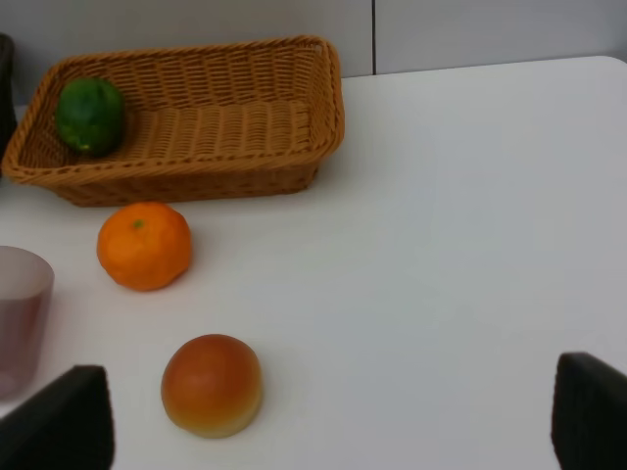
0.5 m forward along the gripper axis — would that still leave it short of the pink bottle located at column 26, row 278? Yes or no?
No.
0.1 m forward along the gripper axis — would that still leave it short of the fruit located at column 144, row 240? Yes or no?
Yes.
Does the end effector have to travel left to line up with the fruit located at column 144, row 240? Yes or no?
Yes.
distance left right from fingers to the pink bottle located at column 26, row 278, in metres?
Close to 0.217 m left.
